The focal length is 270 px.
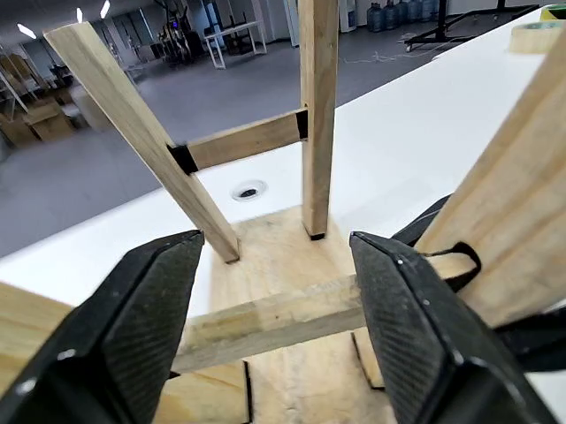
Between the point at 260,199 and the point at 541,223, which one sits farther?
the point at 260,199

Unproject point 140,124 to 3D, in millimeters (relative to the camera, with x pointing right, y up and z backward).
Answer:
(-96, 68, -179)

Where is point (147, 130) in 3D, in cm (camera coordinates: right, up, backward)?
(-9.3, 6.6, -18.3)

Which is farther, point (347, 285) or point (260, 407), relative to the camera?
point (260, 407)

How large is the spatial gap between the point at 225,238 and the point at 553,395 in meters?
0.261

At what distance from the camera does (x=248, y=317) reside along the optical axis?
95mm

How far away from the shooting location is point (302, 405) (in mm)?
176

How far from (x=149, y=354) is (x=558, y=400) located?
22.4 centimetres

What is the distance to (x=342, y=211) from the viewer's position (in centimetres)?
31.4

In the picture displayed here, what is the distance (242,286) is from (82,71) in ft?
0.652

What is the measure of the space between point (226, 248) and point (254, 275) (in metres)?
0.039

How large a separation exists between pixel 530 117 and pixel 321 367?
18.0 cm

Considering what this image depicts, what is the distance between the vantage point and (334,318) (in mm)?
97

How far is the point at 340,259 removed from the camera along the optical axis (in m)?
0.261

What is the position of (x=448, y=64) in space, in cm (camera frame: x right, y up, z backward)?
(36.9, 36.4, -60.1)

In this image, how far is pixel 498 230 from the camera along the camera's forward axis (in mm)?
75

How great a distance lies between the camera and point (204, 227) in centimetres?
24.0

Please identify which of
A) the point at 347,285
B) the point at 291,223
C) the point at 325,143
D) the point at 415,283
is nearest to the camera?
the point at 415,283

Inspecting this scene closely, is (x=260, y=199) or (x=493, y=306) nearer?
(x=493, y=306)

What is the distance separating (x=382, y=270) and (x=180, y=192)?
186 mm

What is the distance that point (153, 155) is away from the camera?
7.57 inches

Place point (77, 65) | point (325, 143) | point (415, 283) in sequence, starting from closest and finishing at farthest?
point (415, 283) < point (77, 65) < point (325, 143)

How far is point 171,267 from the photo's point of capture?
7.6 centimetres
